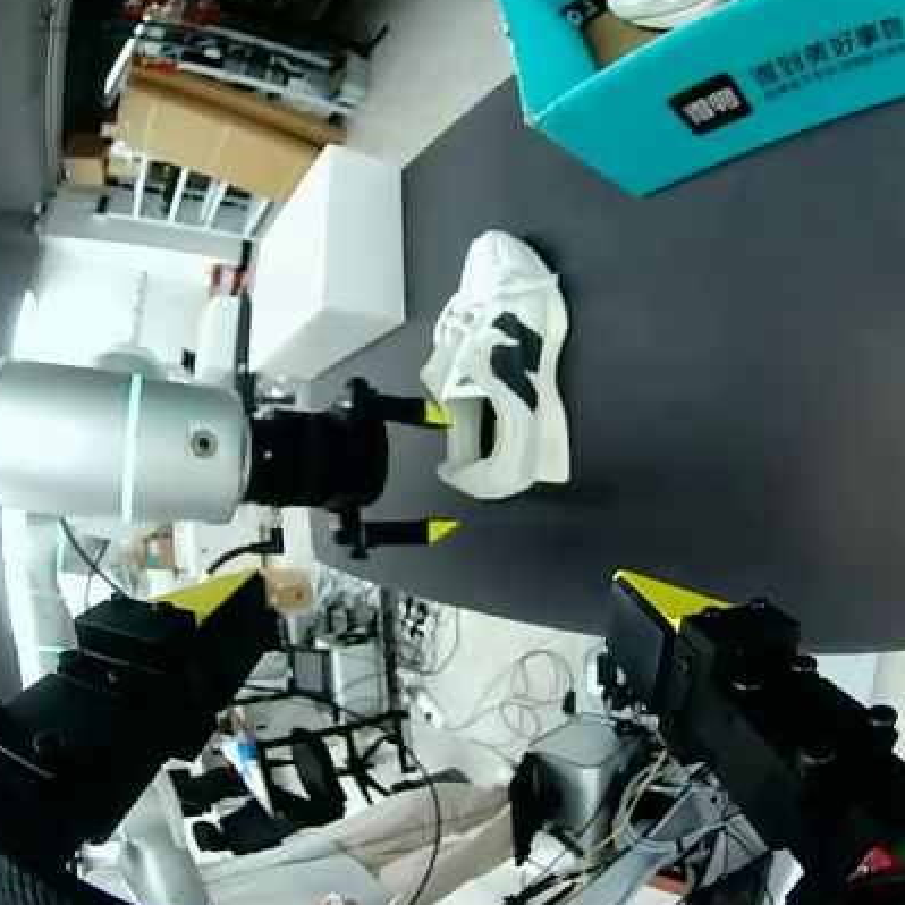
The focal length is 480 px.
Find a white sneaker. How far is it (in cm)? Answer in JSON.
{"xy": [491, 368], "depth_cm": 43.8}
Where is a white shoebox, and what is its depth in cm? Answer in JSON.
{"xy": [330, 259], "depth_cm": 65.2}
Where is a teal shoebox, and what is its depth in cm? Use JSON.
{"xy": [661, 119], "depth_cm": 28.9}
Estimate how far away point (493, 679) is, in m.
1.540
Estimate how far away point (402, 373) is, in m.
0.720
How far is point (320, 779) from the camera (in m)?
1.748
